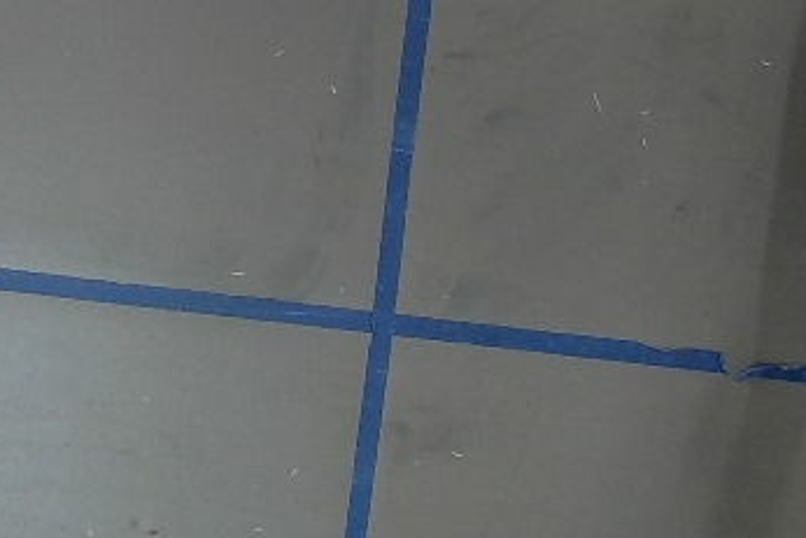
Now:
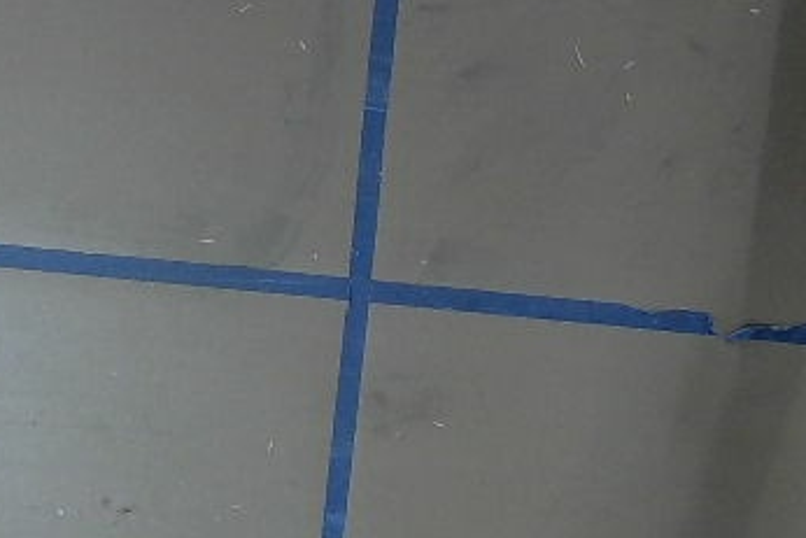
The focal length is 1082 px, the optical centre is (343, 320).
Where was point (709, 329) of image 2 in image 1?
[721, 367]
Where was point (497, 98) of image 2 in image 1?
[518, 143]
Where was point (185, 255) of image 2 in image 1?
[216, 286]
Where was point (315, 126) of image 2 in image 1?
[344, 166]
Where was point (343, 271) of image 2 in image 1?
[368, 305]
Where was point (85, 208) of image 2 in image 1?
[122, 240]
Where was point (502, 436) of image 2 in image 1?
[518, 467]
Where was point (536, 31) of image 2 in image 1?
[557, 79]
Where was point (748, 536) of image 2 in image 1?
out of view
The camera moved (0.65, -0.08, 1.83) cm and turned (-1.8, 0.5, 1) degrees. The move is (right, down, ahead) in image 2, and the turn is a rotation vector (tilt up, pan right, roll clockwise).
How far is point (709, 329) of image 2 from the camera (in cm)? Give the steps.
Same point in image 1: (721, 367)
Lens distortion: small
Without the rotation = (721, 367) rotated by (1.8, -0.5, -1) degrees = (711, 326)
Parallax in y = 326 - 329 = -3 px, too small to triangulate
Depth ≈ 46.6 cm
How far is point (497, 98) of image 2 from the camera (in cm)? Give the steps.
Same point in image 1: (518, 143)
Lens distortion: small
Without the rotation = (518, 143) rotated by (1.8, -0.5, -1) degrees = (506, 105)
Parallax in x = 506 - 497 = 9 px, too small to triangulate
Depth ≈ 44.9 cm
